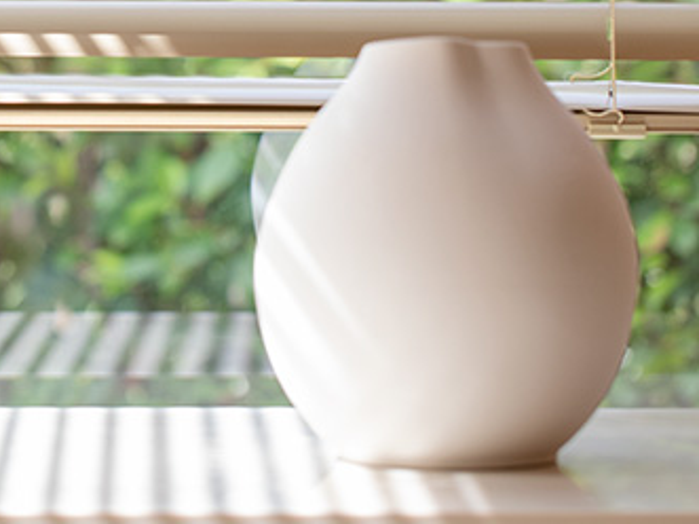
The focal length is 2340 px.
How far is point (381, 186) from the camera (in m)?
1.049
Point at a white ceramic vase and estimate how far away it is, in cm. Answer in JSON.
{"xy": [446, 263], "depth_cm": 103.0}
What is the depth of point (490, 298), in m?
1.027
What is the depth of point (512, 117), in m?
1.064
